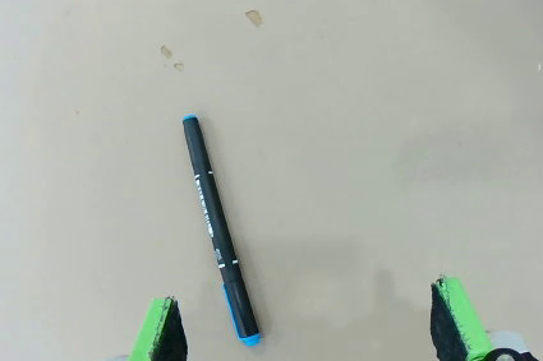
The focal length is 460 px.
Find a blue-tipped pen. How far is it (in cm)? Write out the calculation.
Position in the image: (219, 228)
Opposite edges: (185, 116), (251, 344)
Span in the image = sqrt((251 - 185)**2 + (344 - 116)**2) = 237 px
True span ~ 13.0 cm
Distance = focal length * true span / span in the image = 460 * 13.0 / 237 = 25.2 cm
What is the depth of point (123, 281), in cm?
25.9
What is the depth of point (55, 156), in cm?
27.6
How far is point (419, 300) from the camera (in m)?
0.231
